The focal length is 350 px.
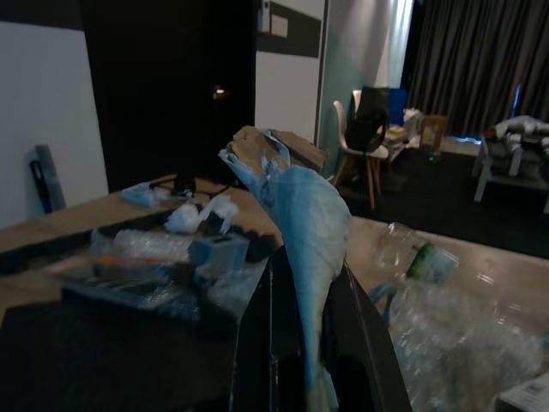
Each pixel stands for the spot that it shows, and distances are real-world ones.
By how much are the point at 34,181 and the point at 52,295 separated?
24.74 inches

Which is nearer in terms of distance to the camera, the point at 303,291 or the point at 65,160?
the point at 303,291

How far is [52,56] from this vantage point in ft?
2.868

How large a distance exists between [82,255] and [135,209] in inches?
8.15

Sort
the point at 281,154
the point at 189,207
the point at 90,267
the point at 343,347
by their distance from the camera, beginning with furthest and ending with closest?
1. the point at 189,207
2. the point at 90,267
3. the point at 281,154
4. the point at 343,347

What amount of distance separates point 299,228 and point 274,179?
0.073 feet

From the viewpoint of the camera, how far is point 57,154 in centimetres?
92.4

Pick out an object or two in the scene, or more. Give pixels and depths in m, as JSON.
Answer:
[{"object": "blue wrapper", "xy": [302, 233], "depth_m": 0.079}]

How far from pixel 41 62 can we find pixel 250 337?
1035 millimetres

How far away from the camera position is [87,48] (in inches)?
37.31

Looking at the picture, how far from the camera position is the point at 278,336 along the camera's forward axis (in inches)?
2.66

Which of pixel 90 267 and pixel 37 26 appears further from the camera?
pixel 37 26

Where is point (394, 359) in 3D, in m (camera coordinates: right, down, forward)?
(0.023, 0.030, 0.067)

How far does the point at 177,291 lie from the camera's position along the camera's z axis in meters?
0.342

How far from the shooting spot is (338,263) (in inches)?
3.07

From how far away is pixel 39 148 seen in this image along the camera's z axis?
0.874 m

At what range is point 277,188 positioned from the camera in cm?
9.3

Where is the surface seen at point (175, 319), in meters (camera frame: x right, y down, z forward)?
(-0.093, 0.110, 0.330)
